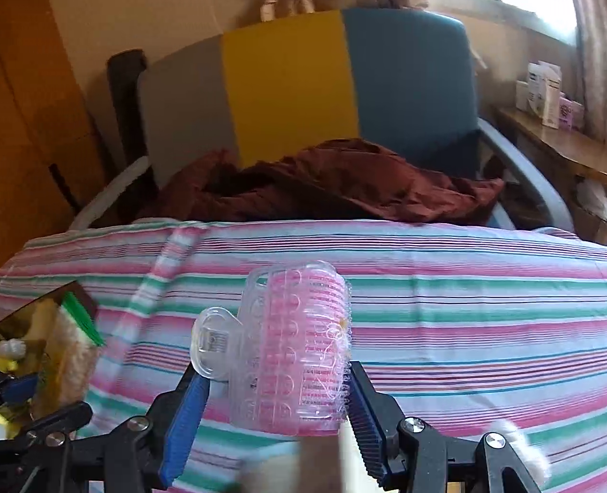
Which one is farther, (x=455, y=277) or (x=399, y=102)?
(x=399, y=102)

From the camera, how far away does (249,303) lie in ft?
0.369

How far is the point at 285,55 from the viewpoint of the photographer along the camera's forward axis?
0.742 metres

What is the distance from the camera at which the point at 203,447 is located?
0.196 m

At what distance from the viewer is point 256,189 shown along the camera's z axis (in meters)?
0.540

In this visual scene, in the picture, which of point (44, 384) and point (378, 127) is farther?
point (378, 127)

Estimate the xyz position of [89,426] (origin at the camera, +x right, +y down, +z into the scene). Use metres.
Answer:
(-0.228, 0.186, 0.209)

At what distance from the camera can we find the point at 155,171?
1009 millimetres

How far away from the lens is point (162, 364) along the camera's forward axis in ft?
0.870

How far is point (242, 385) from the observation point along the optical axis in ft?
0.312

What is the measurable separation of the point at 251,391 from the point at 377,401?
1.71 inches

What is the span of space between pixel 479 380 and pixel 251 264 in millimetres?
293

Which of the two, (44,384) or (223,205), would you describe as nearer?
(44,384)

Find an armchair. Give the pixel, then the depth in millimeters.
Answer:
(323, 82), 763 millimeters

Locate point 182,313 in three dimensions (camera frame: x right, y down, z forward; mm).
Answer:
(-142, 76, 318)

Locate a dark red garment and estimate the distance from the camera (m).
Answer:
[323, 183], 0.499 m

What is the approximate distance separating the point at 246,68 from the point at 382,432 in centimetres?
95.0

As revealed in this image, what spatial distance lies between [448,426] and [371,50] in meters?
0.871

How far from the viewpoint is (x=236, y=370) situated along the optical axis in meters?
0.100
